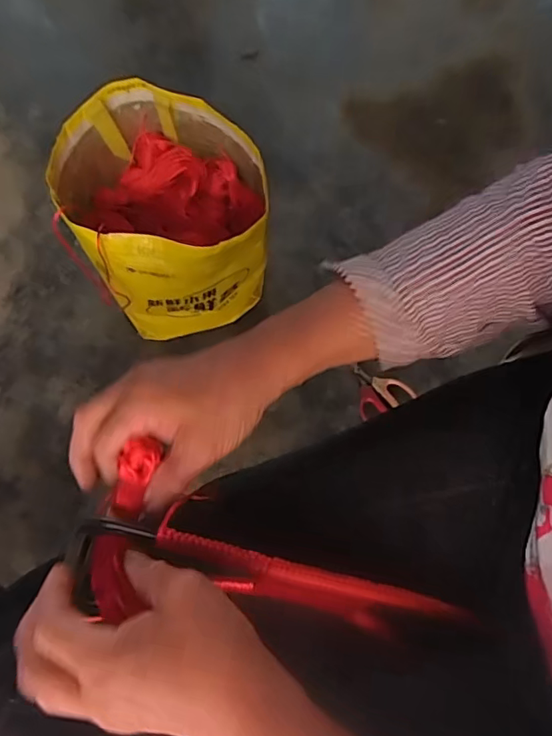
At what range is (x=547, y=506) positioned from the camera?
0.300m

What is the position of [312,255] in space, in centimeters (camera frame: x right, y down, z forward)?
(5.5, -17.2, 81.8)

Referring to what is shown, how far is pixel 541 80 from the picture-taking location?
905 millimetres

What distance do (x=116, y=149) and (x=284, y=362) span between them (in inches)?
19.79

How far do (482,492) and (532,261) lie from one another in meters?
0.148

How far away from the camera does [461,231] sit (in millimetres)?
337

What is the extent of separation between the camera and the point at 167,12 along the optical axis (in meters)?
0.968

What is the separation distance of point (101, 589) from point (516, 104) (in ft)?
3.217

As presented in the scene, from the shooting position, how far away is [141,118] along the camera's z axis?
68.3cm

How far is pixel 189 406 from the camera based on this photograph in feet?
1.043

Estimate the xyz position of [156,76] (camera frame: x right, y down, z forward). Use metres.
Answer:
(-0.202, -0.489, 0.890)

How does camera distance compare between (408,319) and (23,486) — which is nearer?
(408,319)

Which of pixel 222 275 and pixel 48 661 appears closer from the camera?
pixel 48 661

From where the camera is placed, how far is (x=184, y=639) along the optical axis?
10.05 inches

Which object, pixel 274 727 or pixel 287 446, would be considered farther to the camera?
pixel 287 446

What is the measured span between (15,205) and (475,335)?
2.511 ft

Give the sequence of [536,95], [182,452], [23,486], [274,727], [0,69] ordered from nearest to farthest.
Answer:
[274,727] → [182,452] → [23,486] → [536,95] → [0,69]

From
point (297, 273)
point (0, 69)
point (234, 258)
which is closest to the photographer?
point (234, 258)

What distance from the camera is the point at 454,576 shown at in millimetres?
345

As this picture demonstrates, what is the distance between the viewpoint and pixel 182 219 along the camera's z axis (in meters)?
0.666

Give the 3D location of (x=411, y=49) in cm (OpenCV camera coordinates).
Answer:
(23.4, -55.5, 94.6)

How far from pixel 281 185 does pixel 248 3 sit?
1.123ft

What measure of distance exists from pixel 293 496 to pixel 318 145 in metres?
0.689
